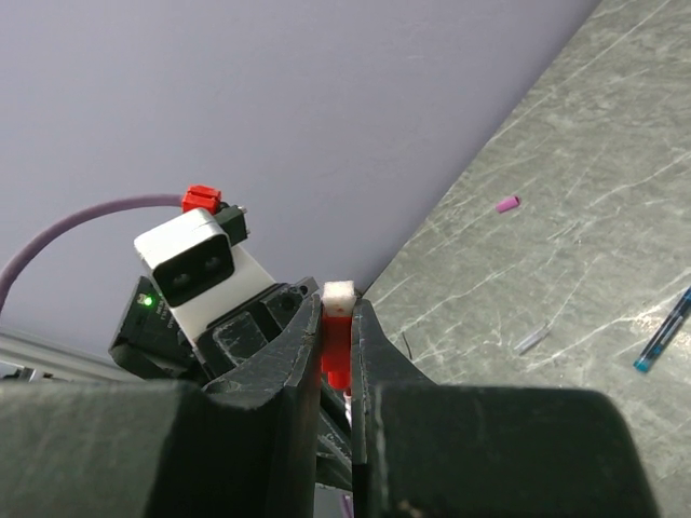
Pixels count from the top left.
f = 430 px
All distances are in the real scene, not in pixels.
A straight line from the spot at (201, 345) to the spot at (75, 267) would be 47.1 cm long.
The range from the camera to the spot at (309, 349) is 9.8 cm.
The camera's distance to the spot at (43, 322) comes out to 59.6 cm.
Between the spot at (479, 321) and the spot at (201, 345), the lens is nearest to the spot at (201, 345).
By my estimate, the spot at (143, 326) is 27.7 cm from the camera.
The camera sees the spot at (373, 296) at a depth of 70.7 cm.
distance from the spot at (43, 322) to the spot at (143, 326) is roughly 44.2 cm
The spot at (75, 267) lies at roughly 57.9 cm from the camera.
